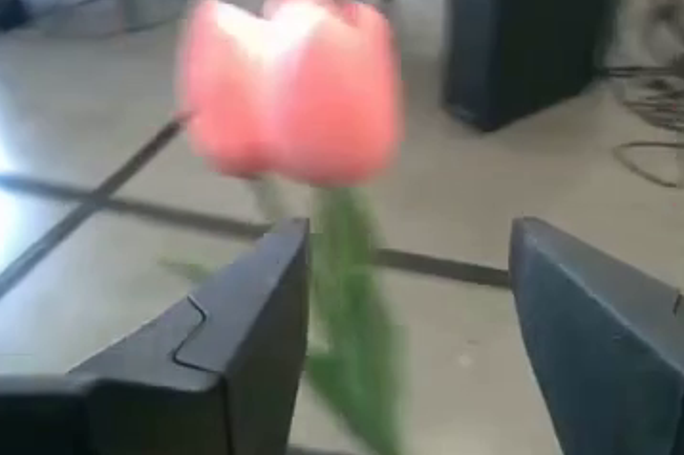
- the pink tulip located at 287,75 depth value (centimeters): 14.5
- vertical aim offset for the pink tulip located at 287,75, gripper frame (centimeters): up 1.9
- the pink tulip located at 287,75 sideways correction (centimeters): left 2.9
